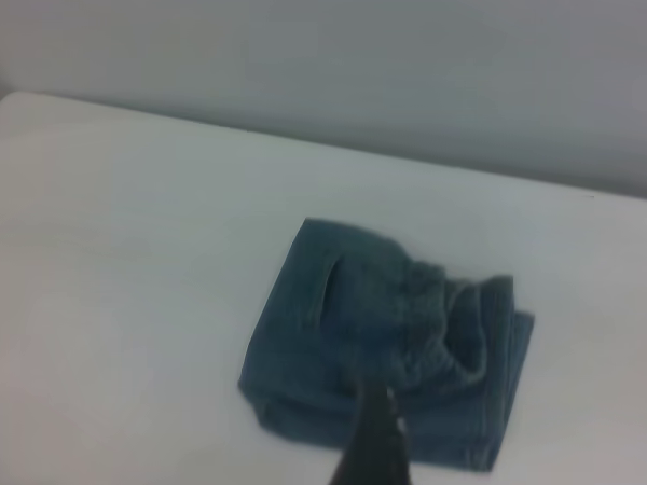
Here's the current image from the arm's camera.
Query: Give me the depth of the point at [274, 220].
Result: I'd estimate 832 millimetres.
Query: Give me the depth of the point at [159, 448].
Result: I'd estimate 675 millimetres.
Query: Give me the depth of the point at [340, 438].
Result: I'd estimate 664 millimetres.
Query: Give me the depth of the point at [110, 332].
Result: I'd estimate 764 millimetres.
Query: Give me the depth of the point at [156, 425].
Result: I'd estimate 690 millimetres.
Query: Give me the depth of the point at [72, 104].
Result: I'd estimate 1022 millimetres.
